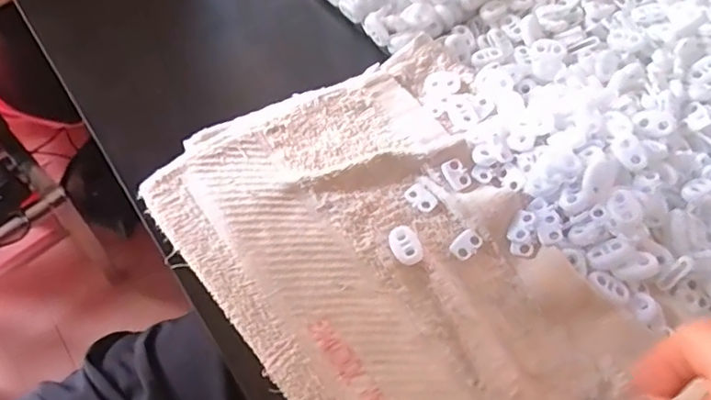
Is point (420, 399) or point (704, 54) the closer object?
point (420, 399)

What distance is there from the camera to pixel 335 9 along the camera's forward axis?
417mm

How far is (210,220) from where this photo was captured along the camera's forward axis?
0.318 m

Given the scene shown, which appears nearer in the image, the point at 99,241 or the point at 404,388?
the point at 404,388

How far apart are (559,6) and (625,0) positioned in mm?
43

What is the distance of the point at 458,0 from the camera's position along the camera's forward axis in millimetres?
398

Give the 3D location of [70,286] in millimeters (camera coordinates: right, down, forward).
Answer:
(-564, 172, 1136)

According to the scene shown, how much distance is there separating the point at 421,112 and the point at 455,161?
0.140ft

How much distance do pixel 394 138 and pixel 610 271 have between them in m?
0.140

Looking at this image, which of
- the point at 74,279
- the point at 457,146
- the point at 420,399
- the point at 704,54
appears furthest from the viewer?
the point at 74,279

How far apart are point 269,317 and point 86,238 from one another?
0.990 metres

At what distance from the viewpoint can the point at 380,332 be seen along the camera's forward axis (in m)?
0.290

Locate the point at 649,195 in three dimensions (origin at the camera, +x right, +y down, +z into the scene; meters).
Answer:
(0.159, -0.002, 0.310)

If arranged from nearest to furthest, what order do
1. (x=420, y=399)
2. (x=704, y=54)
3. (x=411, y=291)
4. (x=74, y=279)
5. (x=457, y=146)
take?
(x=420, y=399) < (x=411, y=291) < (x=457, y=146) < (x=704, y=54) < (x=74, y=279)

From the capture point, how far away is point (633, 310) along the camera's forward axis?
0.955 ft

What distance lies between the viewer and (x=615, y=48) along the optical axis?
38.0 centimetres

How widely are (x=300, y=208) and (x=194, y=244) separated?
61 millimetres

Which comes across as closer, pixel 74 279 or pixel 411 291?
pixel 411 291

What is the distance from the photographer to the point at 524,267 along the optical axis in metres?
0.309

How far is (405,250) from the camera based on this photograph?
12.04 inches

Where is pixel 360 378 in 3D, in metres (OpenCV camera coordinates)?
(0.002, 0.085, 0.274)

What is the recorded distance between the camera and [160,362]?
0.431 m

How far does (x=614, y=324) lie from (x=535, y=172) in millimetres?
91
